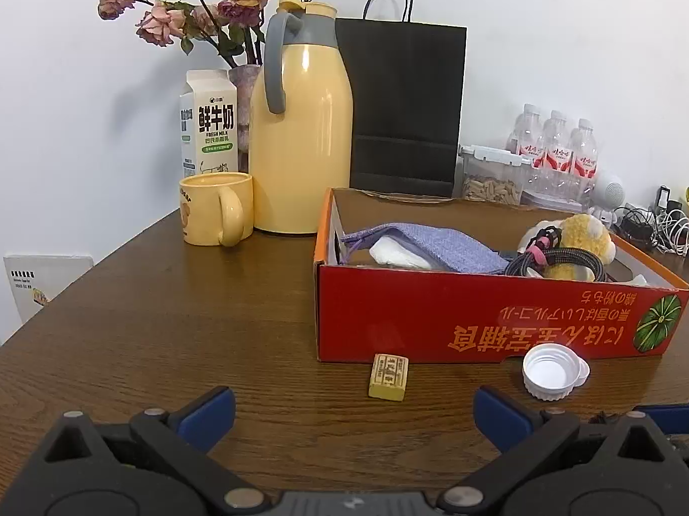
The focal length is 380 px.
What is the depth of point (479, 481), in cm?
6.4
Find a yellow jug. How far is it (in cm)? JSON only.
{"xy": [300, 123], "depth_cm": 41.2}
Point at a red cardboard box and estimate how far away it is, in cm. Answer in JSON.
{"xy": [372, 308], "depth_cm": 22.5}
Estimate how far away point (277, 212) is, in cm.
45.9
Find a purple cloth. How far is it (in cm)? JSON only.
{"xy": [451, 248], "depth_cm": 29.0}
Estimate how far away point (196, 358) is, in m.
0.242
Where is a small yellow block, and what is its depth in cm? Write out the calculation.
Position in the image: (389, 369)
Opposite edges: (371, 374), (406, 380)
Size in pixels = √((406 - 371)² + (380 - 374)²) = 36 px
True size ≈ 2.1 cm
Depth = focal length · true size / size in pixels = 380 · 2.1 / 36 = 22.2 cm
